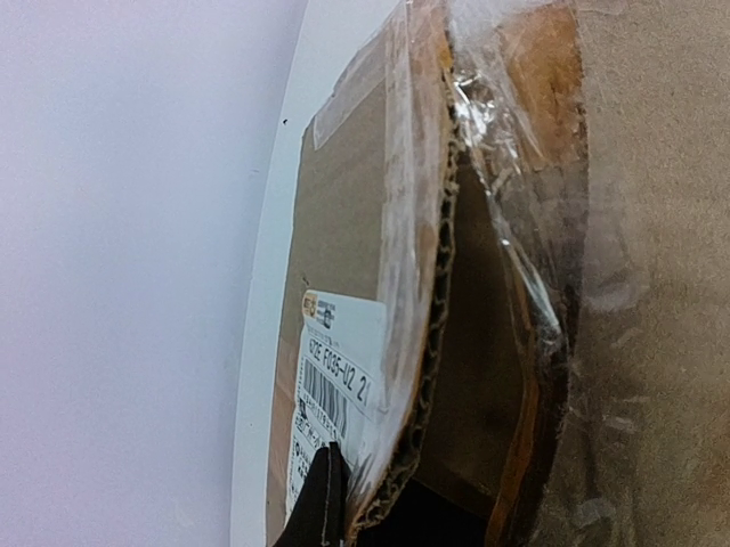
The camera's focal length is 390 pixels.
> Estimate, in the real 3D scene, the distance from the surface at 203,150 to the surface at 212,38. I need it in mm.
Approx. 144 millimetres.
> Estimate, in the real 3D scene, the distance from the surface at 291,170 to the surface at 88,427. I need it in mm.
Approx. 359 millimetres.
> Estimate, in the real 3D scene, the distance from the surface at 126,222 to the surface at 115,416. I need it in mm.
Approx. 215 millimetres.
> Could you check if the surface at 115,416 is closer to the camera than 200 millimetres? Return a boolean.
False
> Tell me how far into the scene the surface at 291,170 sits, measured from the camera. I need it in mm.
Approx. 355 millimetres.
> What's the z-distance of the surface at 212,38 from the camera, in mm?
Approx. 388 millimetres.
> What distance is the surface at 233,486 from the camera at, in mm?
Approx. 408 millimetres.
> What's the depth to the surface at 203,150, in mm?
Approx. 399 millimetres.
